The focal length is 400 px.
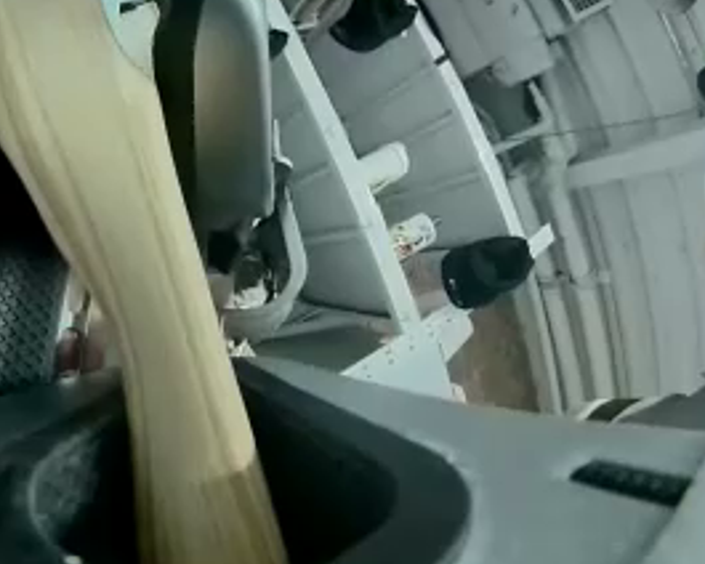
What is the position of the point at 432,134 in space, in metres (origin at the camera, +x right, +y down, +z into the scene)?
(0.245, -0.407, 1.157)

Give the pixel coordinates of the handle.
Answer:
[105,293]

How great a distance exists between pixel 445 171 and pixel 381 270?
1.509ft

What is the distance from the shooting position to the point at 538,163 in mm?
1706

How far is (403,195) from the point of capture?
1.390 metres

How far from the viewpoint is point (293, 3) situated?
1.254 m

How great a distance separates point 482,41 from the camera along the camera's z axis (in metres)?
1.544

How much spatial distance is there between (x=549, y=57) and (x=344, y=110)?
2.704 ft

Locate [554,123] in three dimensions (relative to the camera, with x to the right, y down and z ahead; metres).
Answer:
(0.821, -0.558, 1.551)

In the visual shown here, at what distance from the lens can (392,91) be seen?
117.8cm

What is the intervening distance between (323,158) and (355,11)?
345 millimetres

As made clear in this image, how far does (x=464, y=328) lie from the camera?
1447 mm

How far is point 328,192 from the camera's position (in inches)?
37.53

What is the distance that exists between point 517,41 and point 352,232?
3.760ft

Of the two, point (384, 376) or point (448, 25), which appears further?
point (448, 25)

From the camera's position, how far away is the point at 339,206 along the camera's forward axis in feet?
3.087
